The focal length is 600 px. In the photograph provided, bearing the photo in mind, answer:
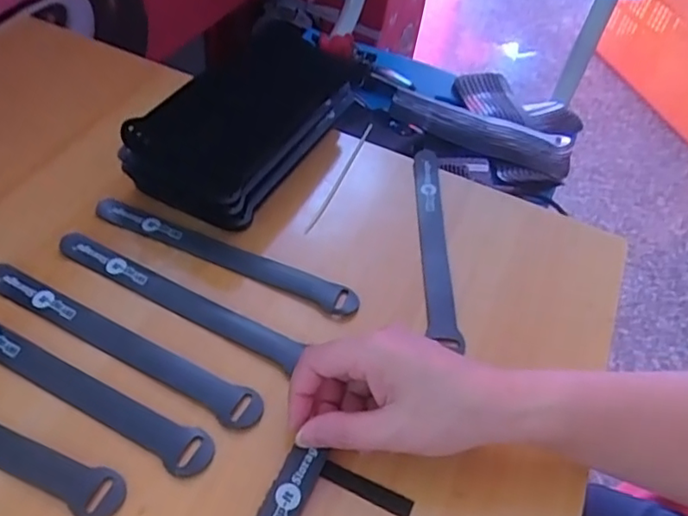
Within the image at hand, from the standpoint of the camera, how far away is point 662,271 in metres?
1.28

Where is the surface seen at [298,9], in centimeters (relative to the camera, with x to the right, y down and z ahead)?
(-10.8, -58.6, 142.4)

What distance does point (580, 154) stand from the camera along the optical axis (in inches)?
62.42

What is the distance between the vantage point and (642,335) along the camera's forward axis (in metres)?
1.13

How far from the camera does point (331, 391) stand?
0.34 metres

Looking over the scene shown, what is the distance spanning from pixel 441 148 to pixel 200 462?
0.45 metres

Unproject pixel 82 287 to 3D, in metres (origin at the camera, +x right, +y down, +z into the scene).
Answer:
(-0.176, 0.020, 0.406)

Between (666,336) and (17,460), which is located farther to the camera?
(666,336)

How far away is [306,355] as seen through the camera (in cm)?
32.7

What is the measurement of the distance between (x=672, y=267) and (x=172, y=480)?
1.27 metres

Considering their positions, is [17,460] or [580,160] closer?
[17,460]

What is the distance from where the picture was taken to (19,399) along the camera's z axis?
35.0 cm

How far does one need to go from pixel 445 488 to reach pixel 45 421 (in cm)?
23.0

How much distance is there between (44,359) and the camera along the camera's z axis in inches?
14.52

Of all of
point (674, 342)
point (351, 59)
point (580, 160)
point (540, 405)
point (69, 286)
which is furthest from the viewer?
point (580, 160)

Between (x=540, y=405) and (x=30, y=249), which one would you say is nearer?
(x=540, y=405)

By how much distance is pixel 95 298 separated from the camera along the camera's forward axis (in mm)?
401

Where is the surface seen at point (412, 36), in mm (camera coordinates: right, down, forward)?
(172, -557, 1517)

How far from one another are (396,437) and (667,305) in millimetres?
1087

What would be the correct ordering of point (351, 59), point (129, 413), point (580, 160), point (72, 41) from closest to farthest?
point (129, 413)
point (72, 41)
point (351, 59)
point (580, 160)

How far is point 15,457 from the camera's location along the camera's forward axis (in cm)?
32.7

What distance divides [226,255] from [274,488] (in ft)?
0.58

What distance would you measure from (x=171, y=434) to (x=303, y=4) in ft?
4.17
